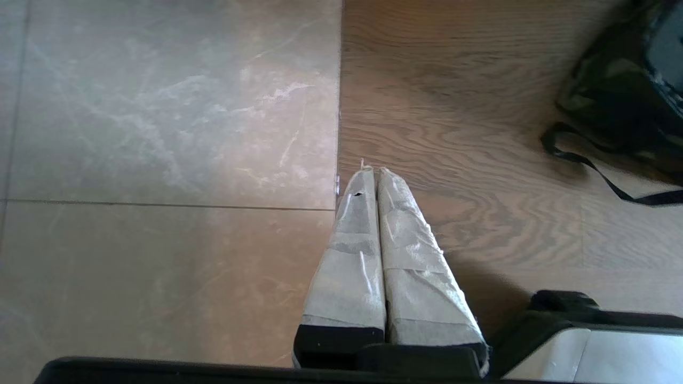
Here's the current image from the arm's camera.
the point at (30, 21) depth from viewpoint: 66.9 cm.
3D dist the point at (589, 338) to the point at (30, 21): 103.8 cm.
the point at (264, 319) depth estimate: 59.5 cm.
